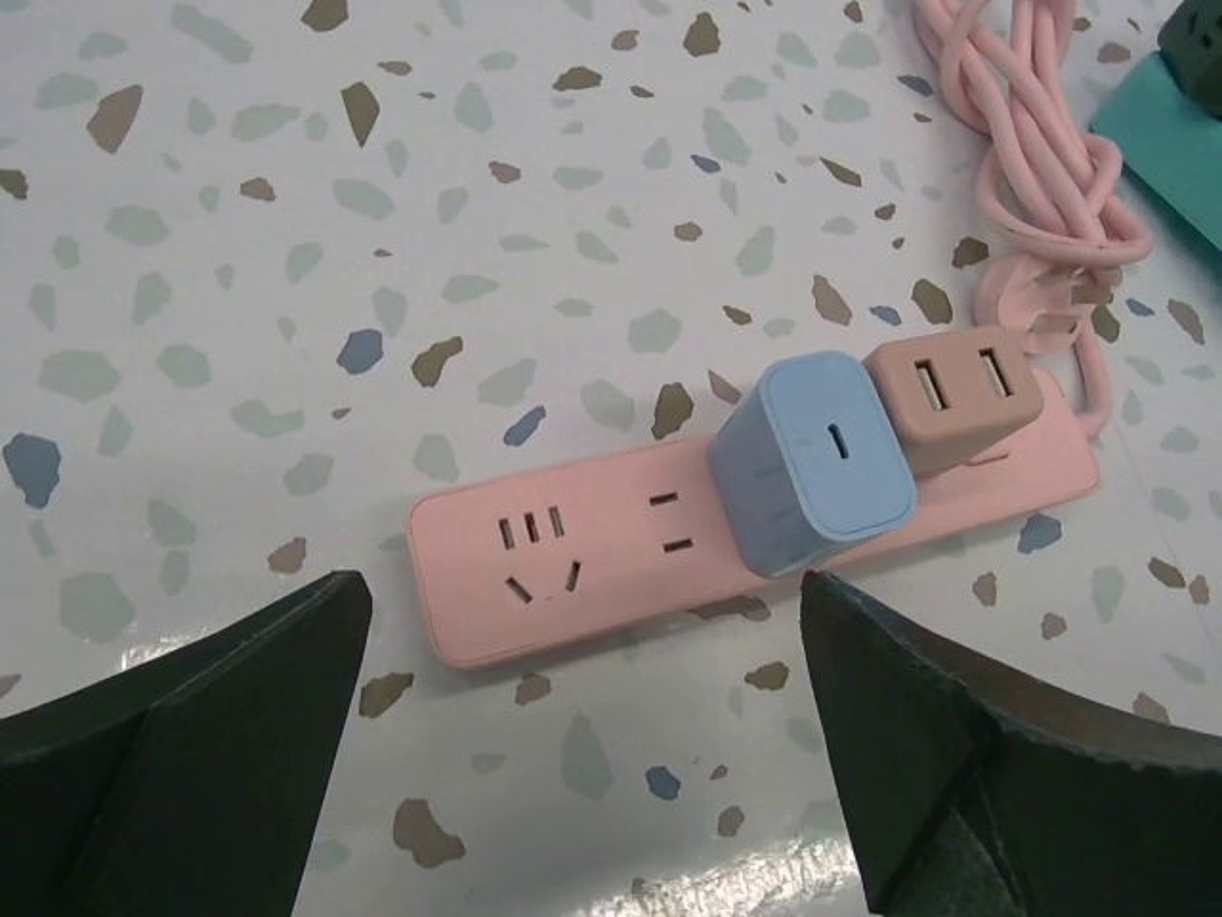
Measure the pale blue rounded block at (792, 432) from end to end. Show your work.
True span ≈ 4.2 cm
Edges: (766, 369), (842, 550)
Span in the image = √((842 - 766)² + (550 - 369)²) = 196 px
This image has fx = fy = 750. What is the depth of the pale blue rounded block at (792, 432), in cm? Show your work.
Distance = focal length × true span / span in the image = 750 × 4.2 / 196 = 16.1 cm
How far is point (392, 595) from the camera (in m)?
0.200
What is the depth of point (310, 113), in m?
0.246
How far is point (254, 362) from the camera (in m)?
0.214
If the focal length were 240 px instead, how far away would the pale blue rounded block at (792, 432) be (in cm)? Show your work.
Distance = focal length × true span / span in the image = 240 × 4.2 / 196 = 5.1 cm
